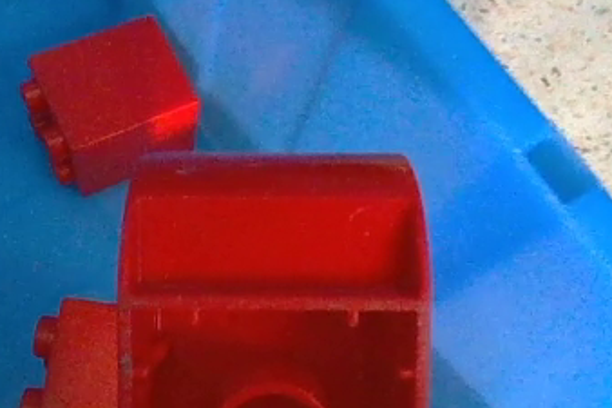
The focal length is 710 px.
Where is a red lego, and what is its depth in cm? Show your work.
Pixel: (111, 98)
Opposite edges: (39, 136), (184, 69)
Size in the image = √((184 - 39)² + (136 - 69)²) = 160 px
Real size ≈ 4.5 cm
Depth = focal length · real size / size in the image = 710 · 4.5 / 160 = 20.0 cm
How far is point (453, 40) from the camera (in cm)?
12.3
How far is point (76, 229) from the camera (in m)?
0.212
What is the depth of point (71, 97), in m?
0.195
